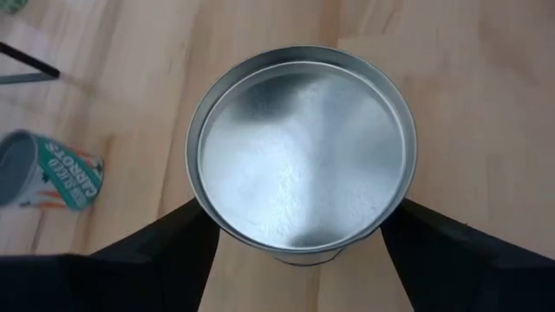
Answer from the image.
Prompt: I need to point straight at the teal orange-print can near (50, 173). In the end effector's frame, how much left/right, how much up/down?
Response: 19.3 centimetres to the left, 3.2 centimetres down

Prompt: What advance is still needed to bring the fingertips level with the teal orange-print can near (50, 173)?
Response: 10.8 centimetres

